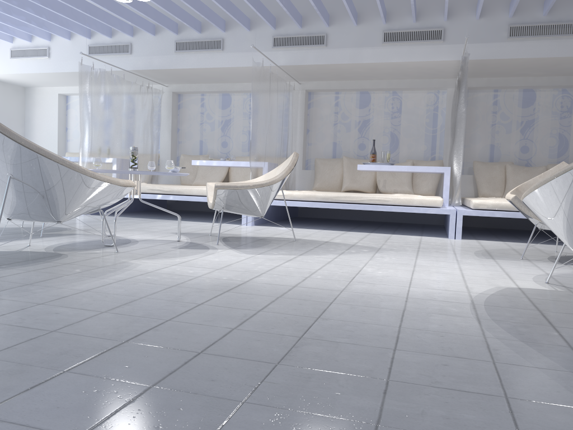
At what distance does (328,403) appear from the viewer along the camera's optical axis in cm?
110

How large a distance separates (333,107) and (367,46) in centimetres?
146

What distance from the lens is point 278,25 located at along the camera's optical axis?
6.37 m

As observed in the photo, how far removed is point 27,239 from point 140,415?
309cm

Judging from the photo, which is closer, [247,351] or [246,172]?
[247,351]

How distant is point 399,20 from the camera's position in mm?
5945

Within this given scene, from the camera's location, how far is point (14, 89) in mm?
8531

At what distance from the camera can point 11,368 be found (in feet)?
4.04

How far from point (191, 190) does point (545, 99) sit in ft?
15.8

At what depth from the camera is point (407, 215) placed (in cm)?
701

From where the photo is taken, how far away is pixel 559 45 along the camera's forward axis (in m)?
5.48

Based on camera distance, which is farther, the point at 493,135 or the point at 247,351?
the point at 493,135

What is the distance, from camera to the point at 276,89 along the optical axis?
246 inches

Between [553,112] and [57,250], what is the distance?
627 centimetres

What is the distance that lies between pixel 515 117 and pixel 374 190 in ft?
6.96

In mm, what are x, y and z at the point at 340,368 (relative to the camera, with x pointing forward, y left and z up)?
(1320, -144, -409)

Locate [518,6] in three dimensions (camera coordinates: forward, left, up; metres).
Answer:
(5.58, -2.61, 2.34)

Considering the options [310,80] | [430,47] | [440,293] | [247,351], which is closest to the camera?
[247,351]

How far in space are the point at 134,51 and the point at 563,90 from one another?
585cm

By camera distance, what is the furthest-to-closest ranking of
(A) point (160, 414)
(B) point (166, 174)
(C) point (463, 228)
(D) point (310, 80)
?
1. (D) point (310, 80)
2. (C) point (463, 228)
3. (B) point (166, 174)
4. (A) point (160, 414)

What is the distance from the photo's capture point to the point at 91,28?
6650 mm

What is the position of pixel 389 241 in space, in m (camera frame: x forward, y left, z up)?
(4.54, -0.94, -0.24)

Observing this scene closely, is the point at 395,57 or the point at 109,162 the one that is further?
the point at 109,162
